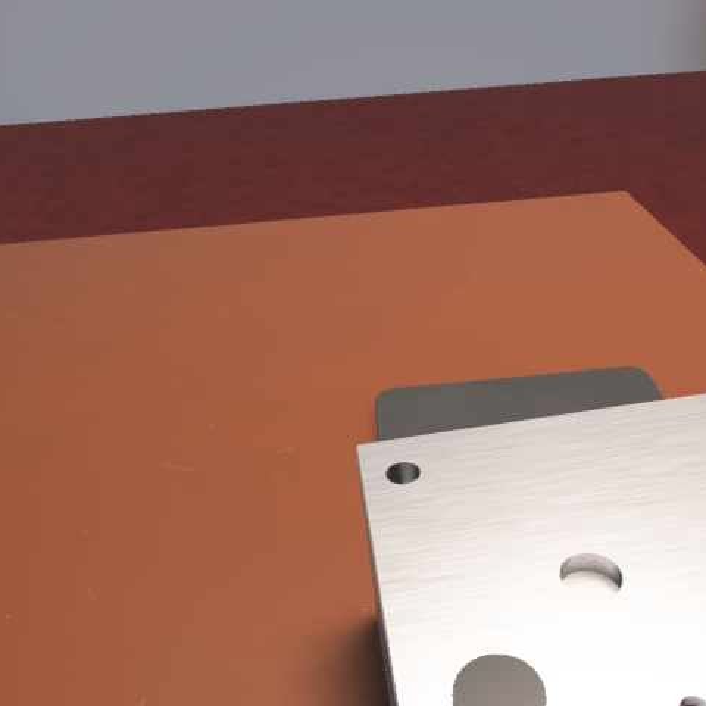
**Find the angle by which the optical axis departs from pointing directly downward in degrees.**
Around 60°.

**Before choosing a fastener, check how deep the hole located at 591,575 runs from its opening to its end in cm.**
Around 0.6 cm.

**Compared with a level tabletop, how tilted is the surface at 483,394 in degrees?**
Around 0°.

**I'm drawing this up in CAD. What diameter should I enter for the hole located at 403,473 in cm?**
Around 1.1 cm.

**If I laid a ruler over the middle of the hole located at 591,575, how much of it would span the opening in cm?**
Around 1.6 cm.

